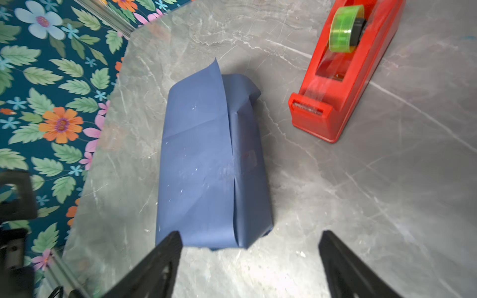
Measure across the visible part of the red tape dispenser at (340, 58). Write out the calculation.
Actual size ≈ 6.4 cm
Edge pixels: (316, 47), (372, 73)
Size in the image = √((372 − 316)² + (73 − 47)²) = 62 px
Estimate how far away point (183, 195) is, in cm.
19.7
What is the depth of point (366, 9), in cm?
16.7
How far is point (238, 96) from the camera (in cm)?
20.5
